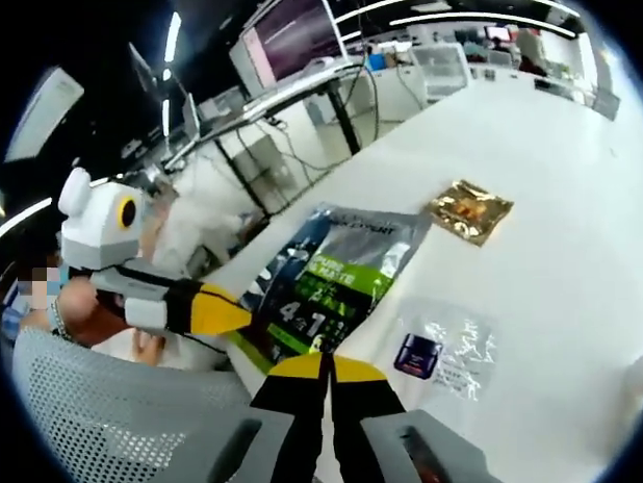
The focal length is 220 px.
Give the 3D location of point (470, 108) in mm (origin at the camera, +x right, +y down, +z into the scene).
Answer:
(306, -286, 321)

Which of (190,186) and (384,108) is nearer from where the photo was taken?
(190,186)

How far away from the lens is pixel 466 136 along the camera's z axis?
0.240 metres

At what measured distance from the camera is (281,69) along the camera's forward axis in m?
0.435

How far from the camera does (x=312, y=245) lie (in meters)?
0.184

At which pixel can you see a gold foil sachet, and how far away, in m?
(468, 210), 0.149 m

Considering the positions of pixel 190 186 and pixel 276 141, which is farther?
pixel 276 141

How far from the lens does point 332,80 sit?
33.4 centimetres

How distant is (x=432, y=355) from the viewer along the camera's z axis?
0.094 meters

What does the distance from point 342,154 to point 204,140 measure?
2.002m

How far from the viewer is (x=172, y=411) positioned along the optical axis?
0.080m

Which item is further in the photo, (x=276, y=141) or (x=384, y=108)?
(x=384, y=108)

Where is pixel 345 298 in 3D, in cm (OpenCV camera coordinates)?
(1.6, 3.6, 13.7)

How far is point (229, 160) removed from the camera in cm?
122.9

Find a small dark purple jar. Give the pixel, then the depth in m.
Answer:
[418,354], 0.097 m

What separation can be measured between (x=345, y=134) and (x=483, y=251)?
58.4 cm

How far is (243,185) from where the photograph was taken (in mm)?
1407

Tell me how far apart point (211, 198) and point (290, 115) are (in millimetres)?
940

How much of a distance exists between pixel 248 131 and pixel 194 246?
94.9cm
